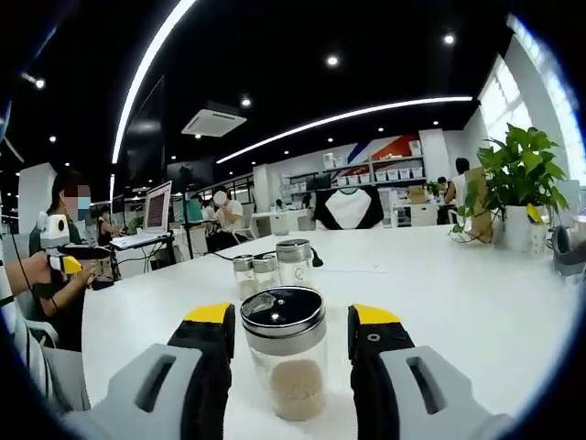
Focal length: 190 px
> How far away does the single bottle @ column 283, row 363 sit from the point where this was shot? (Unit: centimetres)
10
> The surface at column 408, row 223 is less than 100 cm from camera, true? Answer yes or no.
no
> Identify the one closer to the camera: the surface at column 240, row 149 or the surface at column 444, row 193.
surface at column 444, row 193
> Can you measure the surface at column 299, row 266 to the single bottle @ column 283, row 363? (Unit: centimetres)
18
